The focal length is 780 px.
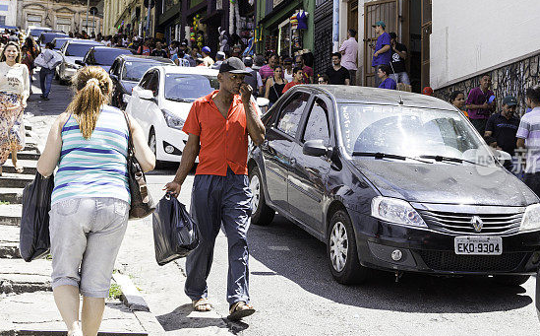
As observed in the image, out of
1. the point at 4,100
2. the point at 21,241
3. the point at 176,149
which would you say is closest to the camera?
the point at 21,241

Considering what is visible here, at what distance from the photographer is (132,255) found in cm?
761

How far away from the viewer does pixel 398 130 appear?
7.49 metres

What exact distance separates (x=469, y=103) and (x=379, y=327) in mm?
8839

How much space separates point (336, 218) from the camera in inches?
270

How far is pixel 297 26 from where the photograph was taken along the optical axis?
24861mm

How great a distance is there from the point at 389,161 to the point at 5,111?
212 inches

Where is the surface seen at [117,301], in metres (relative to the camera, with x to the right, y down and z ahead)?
(-1.14, 1.00, 5.90)

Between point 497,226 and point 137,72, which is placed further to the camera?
point 137,72

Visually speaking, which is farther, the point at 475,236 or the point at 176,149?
the point at 176,149

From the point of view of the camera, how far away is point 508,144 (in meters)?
11.0

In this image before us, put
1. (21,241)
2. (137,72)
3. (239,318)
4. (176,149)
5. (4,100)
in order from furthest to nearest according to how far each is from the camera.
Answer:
1. (137,72)
2. (176,149)
3. (4,100)
4. (239,318)
5. (21,241)

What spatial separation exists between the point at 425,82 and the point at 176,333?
1422 cm

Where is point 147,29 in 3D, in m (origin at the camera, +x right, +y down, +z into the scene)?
(-7.70, -8.70, 48.94)

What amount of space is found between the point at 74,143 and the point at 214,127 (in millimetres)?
1628

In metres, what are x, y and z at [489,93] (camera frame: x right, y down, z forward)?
(4.17, -1.42, 14.60)

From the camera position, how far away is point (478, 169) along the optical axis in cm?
707

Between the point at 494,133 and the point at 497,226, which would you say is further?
the point at 494,133

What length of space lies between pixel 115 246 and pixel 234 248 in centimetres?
145

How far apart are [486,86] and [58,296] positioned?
38.2 feet

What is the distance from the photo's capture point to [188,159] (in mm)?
5915

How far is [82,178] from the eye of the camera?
433 cm

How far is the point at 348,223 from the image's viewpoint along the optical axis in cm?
659
